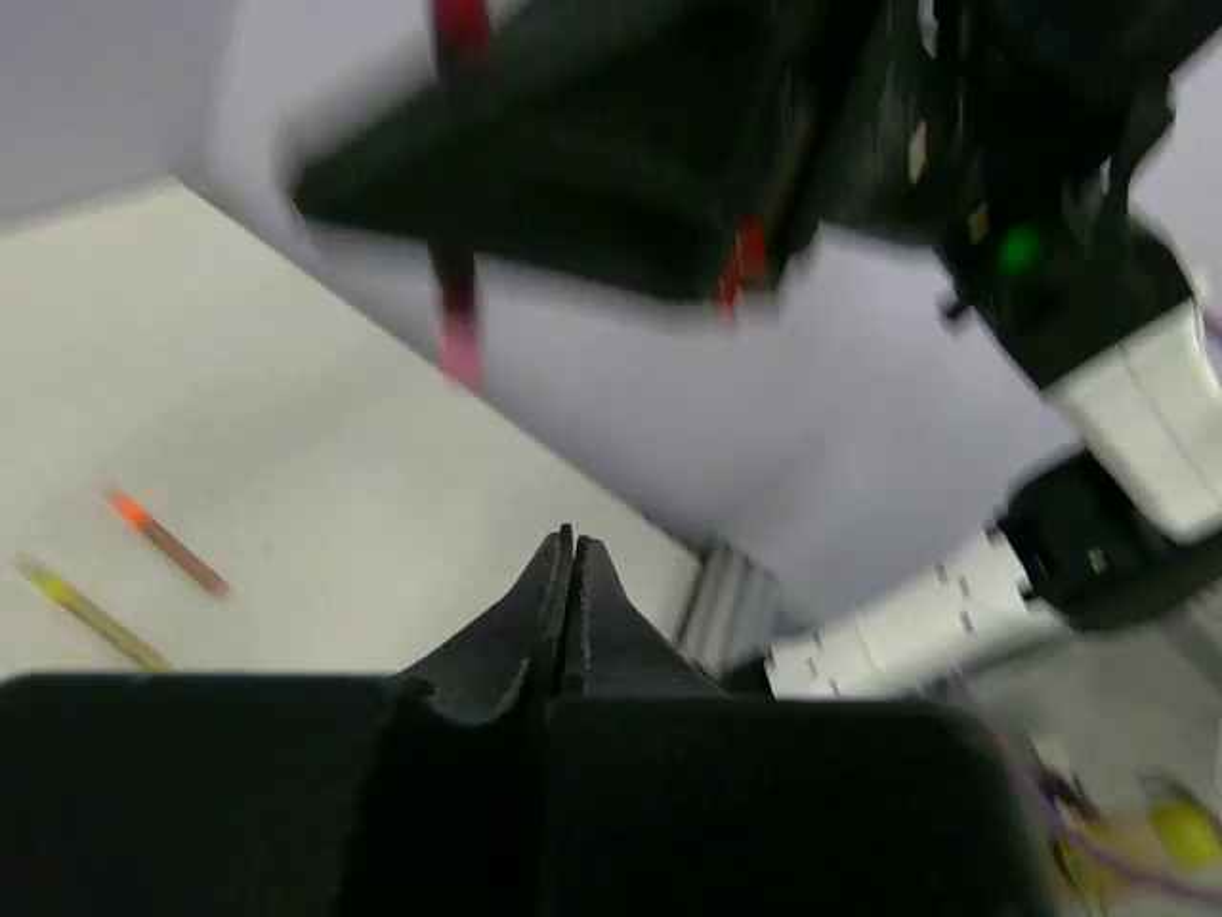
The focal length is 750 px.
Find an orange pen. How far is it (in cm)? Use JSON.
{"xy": [142, 520], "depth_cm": 55.0}
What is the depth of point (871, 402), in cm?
72.4
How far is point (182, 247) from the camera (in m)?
0.759
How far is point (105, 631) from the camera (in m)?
0.488
